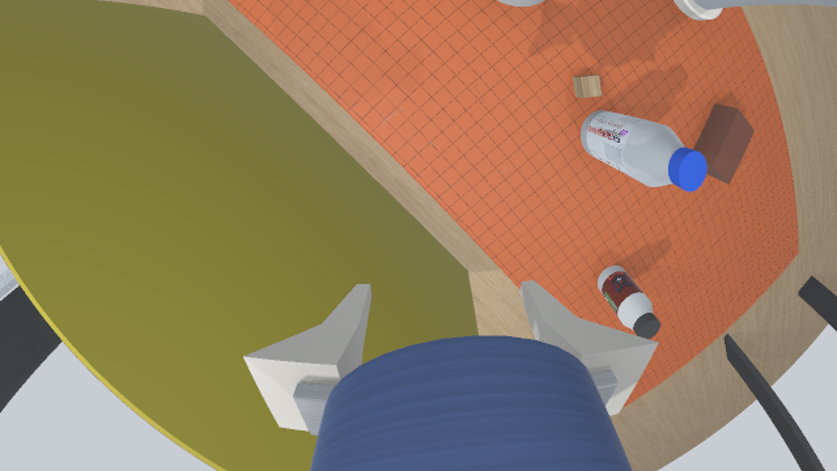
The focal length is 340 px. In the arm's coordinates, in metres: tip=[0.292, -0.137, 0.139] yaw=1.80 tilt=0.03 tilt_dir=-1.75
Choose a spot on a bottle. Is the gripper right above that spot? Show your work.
Bottle: at (642, 151)
Going straight down, the gripper lands at: (437, 165)
Offset right in the picture ~ 0.156 m
Offset up in the picture ~ 0.046 m
Picture right, in the arm's axes = (cos(yaw), sin(yaw)) = (cos(1.80), sin(1.80)) = (-0.227, 0.974)
Picture up, in the arm's axes = (-sin(yaw), cos(yaw)) = (-0.974, -0.227)
Move = offset right * picture right + offset up * picture up = 0.156 * (-0.227, 0.974) + 0.046 * (-0.974, -0.227) = (-0.080, 0.142) m
Target = tip + move = (0.292, -0.137) + (-0.080, 0.142) = (0.212, 0.005) m
Length of the move = sqrt((-0.080)**2 + 0.142**2) = 0.163 m
Lined up (within 0.02 m)? 0.163 >= 0.02, so no
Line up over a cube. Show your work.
Cube: at (587, 85)
Going straight down, the gripper lands at: (437, 165)
Offset right in the picture ~ 0.147 m
Offset up in the picture ~ 0.092 m
Picture right, in the arm's axes = (cos(yaw), sin(yaw)) = (cos(1.80), sin(1.80)) = (-0.227, 0.974)
Picture up, in the arm's axes = (-sin(yaw), cos(yaw)) = (-0.974, -0.227)
Move = offset right * picture right + offset up * picture up = 0.147 * (-0.227, 0.974) + 0.092 * (-0.974, -0.227) = (-0.123, 0.122) m
Target = tip + move = (0.292, -0.137) + (-0.123, 0.122) = (0.169, -0.015) m
Length of the move = sqrt((-0.123)**2 + 0.122**2) = 0.173 m
Already lined up (within 0.02 m)? 0.173 >= 0.02, so no
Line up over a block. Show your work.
Block: at (723, 141)
Going straight down, the gripper lands at: (437, 165)
Offset right in the picture ~ 0.332 m
Offset up in the picture ~ 0.060 m
Picture right, in the arm's axes = (cos(yaw), sin(yaw)) = (cos(1.80), sin(1.80)) = (-0.227, 0.974)
Picture up, in the arm's axes = (-sin(yaw), cos(yaw)) = (-0.974, -0.227)
Move = offset right * picture right + offset up * picture up = 0.332 * (-0.227, 0.974) + 0.060 * (-0.974, -0.227) = (-0.134, 0.310) m
Target = tip + move = (0.292, -0.137) + (-0.134, 0.310) = (0.158, 0.173) m
Length of the move = sqrt((-0.134)**2 + 0.310**2) = 0.338 m
Already lined up (within 0.02 m)? 0.338 >= 0.02, so no
